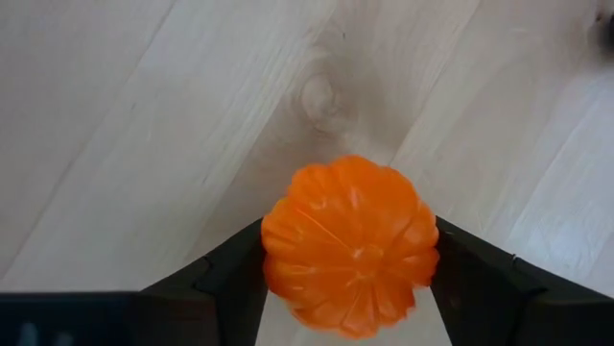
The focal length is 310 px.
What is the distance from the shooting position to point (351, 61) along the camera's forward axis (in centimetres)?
11.1

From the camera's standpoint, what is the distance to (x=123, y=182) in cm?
10.2

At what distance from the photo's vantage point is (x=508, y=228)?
121 millimetres

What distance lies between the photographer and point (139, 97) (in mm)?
102

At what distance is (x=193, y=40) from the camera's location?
10.4cm

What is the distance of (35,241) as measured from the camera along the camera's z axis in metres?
0.099

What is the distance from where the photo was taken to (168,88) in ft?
0.339

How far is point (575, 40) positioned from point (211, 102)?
14.3 centimetres

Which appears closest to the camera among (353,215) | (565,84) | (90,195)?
(353,215)

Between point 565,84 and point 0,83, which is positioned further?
point 565,84

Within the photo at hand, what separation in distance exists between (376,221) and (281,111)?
0.170ft

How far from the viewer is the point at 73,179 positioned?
10.0 cm

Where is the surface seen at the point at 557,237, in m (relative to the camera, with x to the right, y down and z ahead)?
(0.100, 0.025, 0.124)

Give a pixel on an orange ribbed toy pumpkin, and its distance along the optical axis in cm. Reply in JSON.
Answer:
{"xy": [350, 244], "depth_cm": 7.9}

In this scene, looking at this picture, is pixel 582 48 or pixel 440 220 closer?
pixel 440 220

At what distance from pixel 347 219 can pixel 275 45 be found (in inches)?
2.62

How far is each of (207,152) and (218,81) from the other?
24mm

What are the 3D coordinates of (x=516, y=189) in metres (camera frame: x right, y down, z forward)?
(0.081, 0.005, 0.121)
